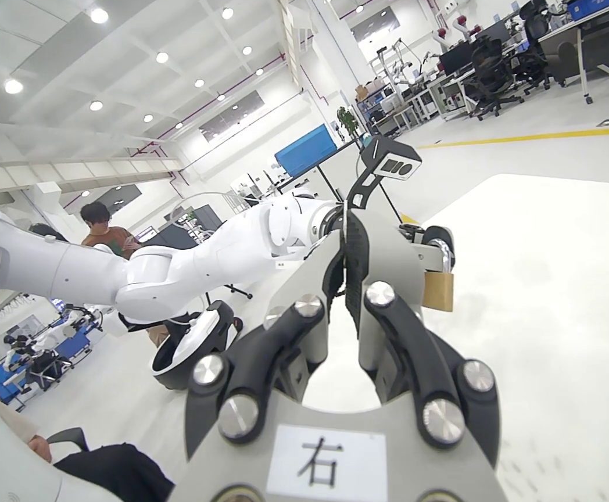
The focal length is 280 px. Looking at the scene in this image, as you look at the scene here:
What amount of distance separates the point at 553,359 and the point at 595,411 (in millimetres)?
58

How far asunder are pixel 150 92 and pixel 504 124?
19.400ft

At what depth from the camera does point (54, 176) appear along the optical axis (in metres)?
5.041

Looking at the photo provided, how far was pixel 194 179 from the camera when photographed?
6.878 metres

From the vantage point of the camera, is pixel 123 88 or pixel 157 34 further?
pixel 123 88

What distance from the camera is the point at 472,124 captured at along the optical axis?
12.652 ft

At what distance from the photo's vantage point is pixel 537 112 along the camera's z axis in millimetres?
2626

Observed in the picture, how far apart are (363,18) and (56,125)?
6415mm

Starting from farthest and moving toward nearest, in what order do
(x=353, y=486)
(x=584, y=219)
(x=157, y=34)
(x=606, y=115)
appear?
(x=157, y=34)
(x=606, y=115)
(x=584, y=219)
(x=353, y=486)

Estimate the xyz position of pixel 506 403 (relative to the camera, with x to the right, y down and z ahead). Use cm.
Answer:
(19.2, 14.6, 24.7)

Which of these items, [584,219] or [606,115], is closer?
[584,219]

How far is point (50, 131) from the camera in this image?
445.0cm

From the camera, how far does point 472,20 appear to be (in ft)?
16.307

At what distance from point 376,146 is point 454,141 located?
13.943 feet

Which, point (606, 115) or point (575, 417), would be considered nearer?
point (575, 417)

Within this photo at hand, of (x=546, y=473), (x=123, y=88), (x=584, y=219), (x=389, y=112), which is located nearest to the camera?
(x=546, y=473)

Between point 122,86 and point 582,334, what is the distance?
20.214ft

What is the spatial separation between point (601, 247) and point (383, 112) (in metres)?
6.385

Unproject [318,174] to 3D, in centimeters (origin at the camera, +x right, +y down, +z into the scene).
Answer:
(12.9, -56.2, 201.3)

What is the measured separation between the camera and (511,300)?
32.8 centimetres

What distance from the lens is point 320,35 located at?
4.466m

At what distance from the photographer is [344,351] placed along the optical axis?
0.477m

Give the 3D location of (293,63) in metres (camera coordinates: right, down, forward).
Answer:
(-0.209, -4.102, 5.764)
